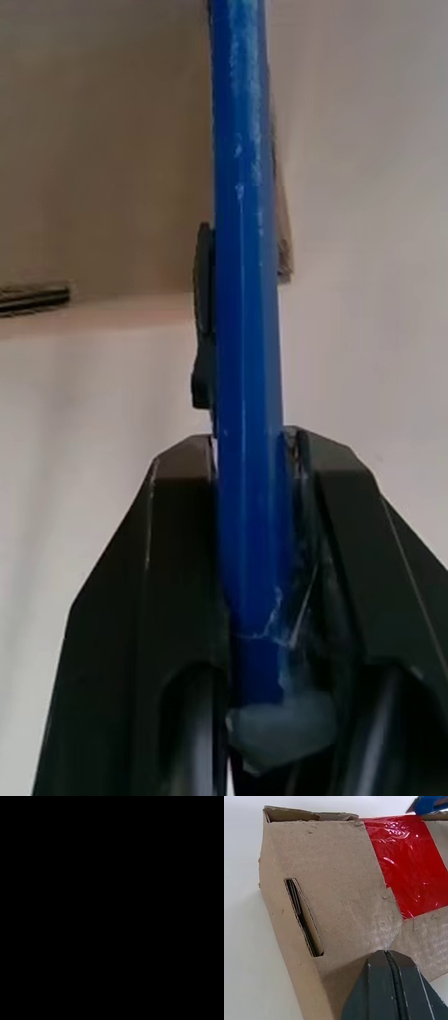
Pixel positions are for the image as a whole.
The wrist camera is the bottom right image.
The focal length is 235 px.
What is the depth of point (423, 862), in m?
0.128
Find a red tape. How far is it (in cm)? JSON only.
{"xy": [412, 860], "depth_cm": 12.5}
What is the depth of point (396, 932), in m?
0.109
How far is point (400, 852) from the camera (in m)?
0.123
